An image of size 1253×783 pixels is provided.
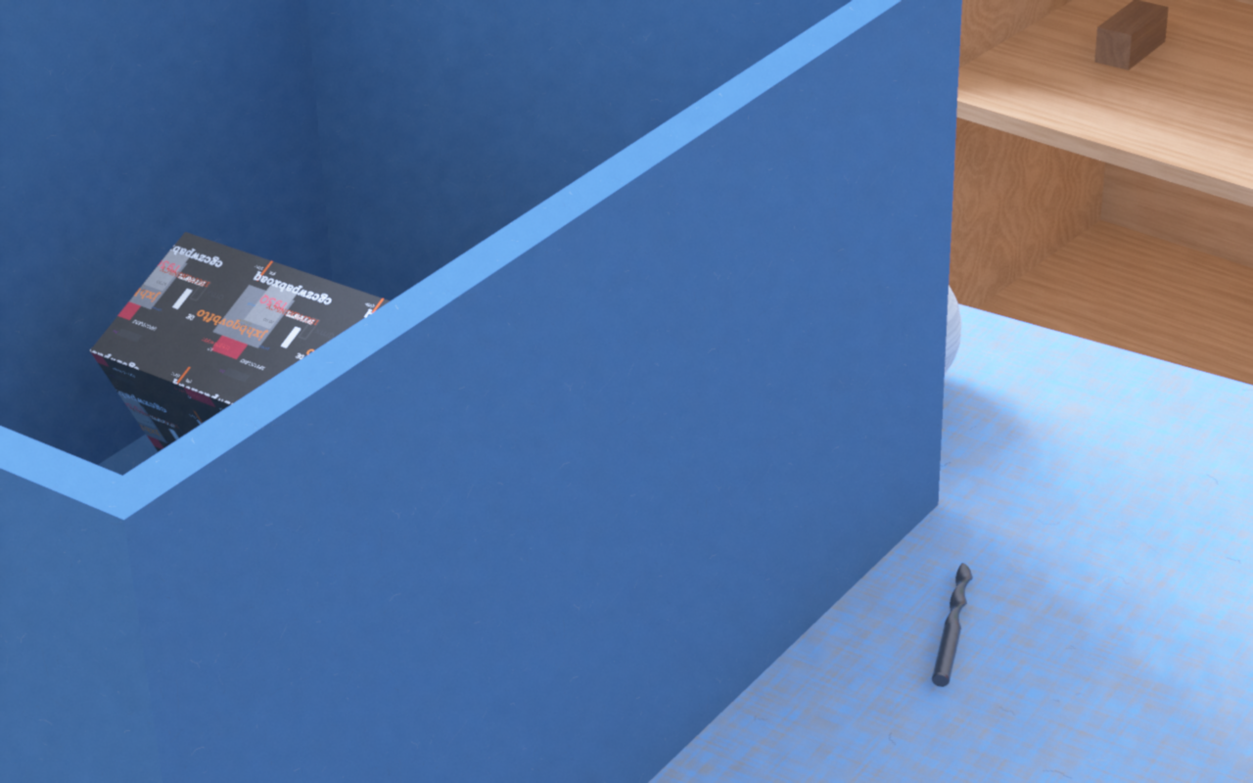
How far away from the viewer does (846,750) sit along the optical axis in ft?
2.839

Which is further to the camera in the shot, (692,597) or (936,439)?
(936,439)

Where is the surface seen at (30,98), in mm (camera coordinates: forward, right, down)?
(935, -213, -105)

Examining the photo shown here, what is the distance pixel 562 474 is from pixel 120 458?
1.069 ft

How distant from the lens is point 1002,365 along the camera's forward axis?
107.6 centimetres

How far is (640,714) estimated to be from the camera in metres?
0.835

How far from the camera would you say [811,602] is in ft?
3.014

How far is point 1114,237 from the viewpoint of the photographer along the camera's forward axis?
232.0cm

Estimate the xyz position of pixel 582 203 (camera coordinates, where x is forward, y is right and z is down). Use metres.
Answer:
(0.727, -0.012, -0.053)

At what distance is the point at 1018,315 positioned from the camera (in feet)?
7.231

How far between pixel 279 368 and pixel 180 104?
152 mm

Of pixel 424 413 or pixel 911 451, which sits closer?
pixel 424 413

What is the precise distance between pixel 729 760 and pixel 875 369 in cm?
14.8

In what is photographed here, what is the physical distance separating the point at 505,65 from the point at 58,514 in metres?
0.426

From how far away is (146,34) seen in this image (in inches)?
38.39

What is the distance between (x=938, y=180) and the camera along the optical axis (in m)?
0.908

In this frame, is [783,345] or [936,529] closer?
[783,345]

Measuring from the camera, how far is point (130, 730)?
2.082 ft

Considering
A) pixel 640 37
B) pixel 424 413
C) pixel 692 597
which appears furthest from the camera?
pixel 640 37

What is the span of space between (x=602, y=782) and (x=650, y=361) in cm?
14.3

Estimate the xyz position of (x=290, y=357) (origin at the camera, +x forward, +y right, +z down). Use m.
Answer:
(0.903, -0.116, -0.012)

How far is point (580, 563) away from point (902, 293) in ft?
0.630

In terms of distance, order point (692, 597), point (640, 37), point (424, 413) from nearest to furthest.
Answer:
point (424, 413)
point (692, 597)
point (640, 37)
